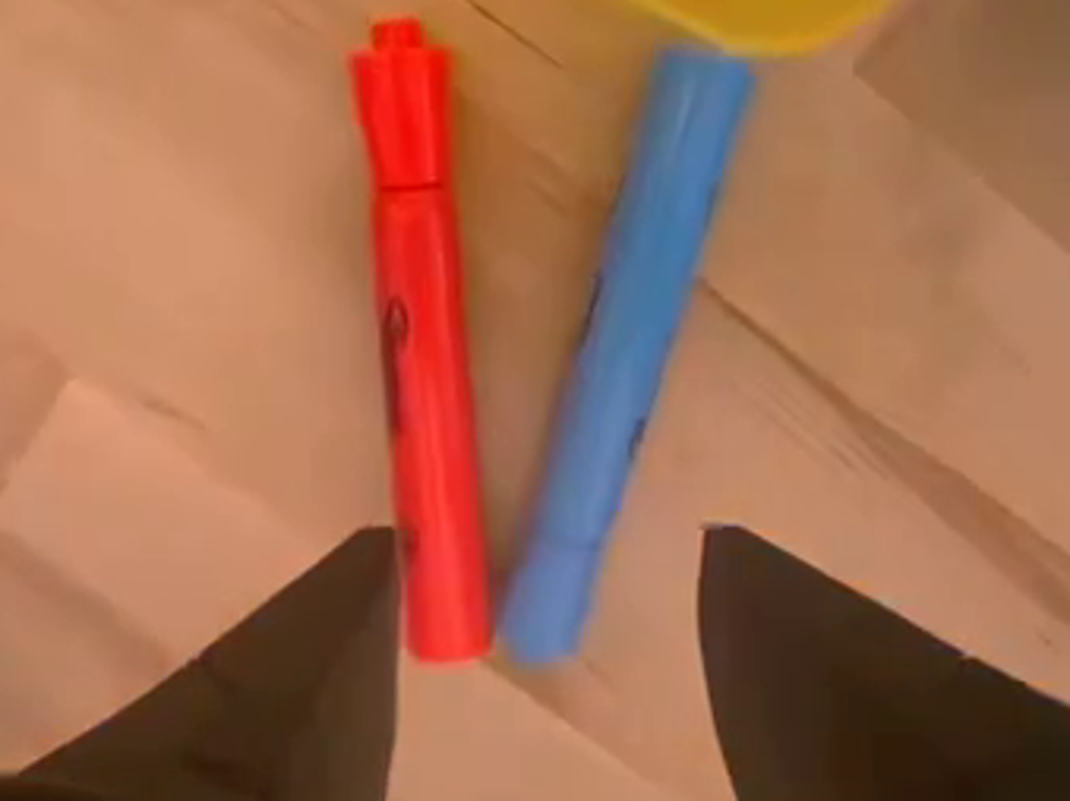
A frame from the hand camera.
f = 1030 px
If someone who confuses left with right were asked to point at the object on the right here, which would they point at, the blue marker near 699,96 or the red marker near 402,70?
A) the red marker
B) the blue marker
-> A
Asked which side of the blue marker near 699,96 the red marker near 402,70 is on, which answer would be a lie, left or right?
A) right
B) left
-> A
